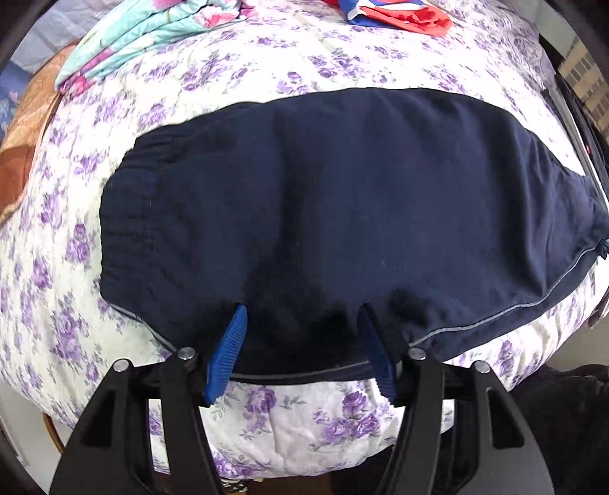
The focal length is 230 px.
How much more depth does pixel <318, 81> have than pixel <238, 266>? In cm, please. 7.9 centimetres, approximately.
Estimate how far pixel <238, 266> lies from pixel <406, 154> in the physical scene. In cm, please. Roughly 11.8 centimetres.
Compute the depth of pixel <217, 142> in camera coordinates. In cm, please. I'd say 12.1 centimetres.
